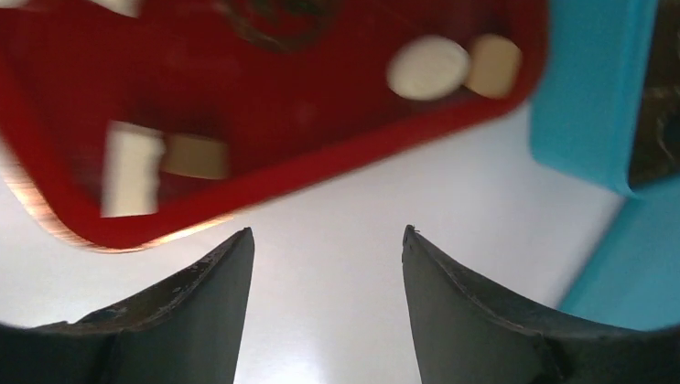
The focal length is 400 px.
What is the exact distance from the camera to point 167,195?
16.9cm

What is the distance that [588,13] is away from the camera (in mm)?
179

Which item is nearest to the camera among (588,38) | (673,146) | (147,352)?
(147,352)

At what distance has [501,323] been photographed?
7.0 centimetres

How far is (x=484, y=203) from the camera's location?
0.246 meters

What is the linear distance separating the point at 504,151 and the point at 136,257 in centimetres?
21.0

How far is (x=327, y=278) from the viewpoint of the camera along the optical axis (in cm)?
22.9

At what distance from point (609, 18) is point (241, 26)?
15.9 centimetres

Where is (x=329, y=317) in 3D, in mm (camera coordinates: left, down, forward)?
(6, 77, 240)

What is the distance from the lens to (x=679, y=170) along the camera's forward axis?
21.3 centimetres

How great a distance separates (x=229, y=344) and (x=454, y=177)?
164mm

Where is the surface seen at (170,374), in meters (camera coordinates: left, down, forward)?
(0.031, 0.033, 0.071)

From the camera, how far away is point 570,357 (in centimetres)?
4.8

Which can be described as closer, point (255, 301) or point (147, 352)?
point (147, 352)

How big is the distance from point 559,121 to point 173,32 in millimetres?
195

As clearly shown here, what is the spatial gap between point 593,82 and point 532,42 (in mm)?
36

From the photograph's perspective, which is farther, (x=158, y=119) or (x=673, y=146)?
(x=673, y=146)

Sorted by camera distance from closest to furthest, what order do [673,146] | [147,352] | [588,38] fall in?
[147,352]
[588,38]
[673,146]

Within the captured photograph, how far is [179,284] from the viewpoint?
91 millimetres

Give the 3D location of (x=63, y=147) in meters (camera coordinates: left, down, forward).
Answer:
(0.115, -0.018, 0.160)

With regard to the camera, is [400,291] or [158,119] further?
[400,291]

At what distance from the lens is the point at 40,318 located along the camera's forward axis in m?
0.184

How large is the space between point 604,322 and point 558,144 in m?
0.201
